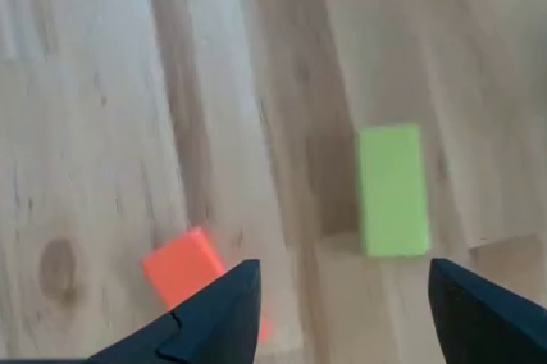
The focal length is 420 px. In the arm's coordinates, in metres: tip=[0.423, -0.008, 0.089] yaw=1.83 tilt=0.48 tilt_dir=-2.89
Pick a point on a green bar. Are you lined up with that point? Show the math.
Green bar: at (391, 187)
Spot straight below the gripper: (330, 265)
Gap right in the image: about 0.027 m
Gap up in the image: about 0.036 m
Image right, in the arm's axes = (cos(yaw), sin(yaw)) = (cos(1.83), sin(1.83)) = (-0.256, 0.967)
Image up, in the arm's axes = (-sin(yaw), cos(yaw)) = (-0.967, -0.256)
Move = gap right * image right + gap up * image up = 0.027 * (-0.256, 0.967) + 0.036 * (-0.967, -0.256) = (-0.042, 0.017) m
Target = tip + move = (0.423, -0.008) + (-0.042, 0.017) = (0.381, 0.009) m
Length of the move = sqrt((-0.042)^2 + 0.017^2) = 0.045 m
Lined up (within 0.02 m)? 0.045 >= 0.02, so no
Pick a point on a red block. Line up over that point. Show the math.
Red block: at (190, 267)
Spot straight below the gripper: (330, 265)
Gap right in the image: about -0.064 m
Gap up in the image: about -0.001 m
Image right, in the arm's axes = (cos(yaw), sin(yaw)) = (cos(1.83), sin(1.83)) = (-0.256, 0.967)
Image up, in the arm's axes = (-sin(yaw), cos(yaw)) = (-0.967, -0.256)
Move = gap right * image right + gap up * image up = -0.064 * (-0.256, 0.967) + (-0.001) * (-0.967, -0.256) = (0.017, -0.062) m
Target = tip + move = (0.423, -0.008) + (0.017, -0.062) = (0.440, -0.070) m
Length of the move = sqrt(0.017^2 + (-0.062)^2) = 0.064 m
Lined up before the move (within 0.02 m)? 0.064 >= 0.02, so no
